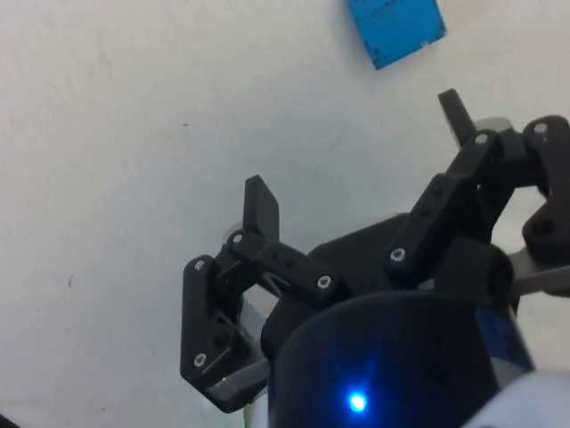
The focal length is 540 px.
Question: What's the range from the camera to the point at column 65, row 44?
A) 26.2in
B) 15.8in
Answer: B

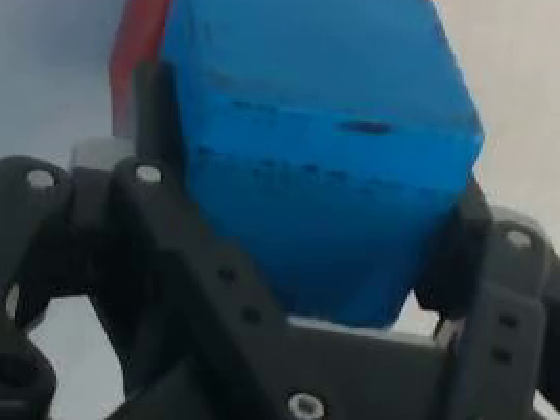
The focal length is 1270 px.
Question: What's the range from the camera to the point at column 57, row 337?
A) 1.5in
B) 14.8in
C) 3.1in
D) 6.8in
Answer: B

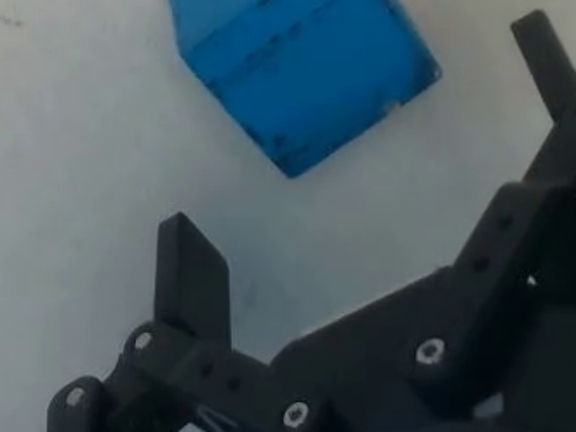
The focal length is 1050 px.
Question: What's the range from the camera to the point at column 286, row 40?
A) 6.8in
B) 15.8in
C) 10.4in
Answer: C

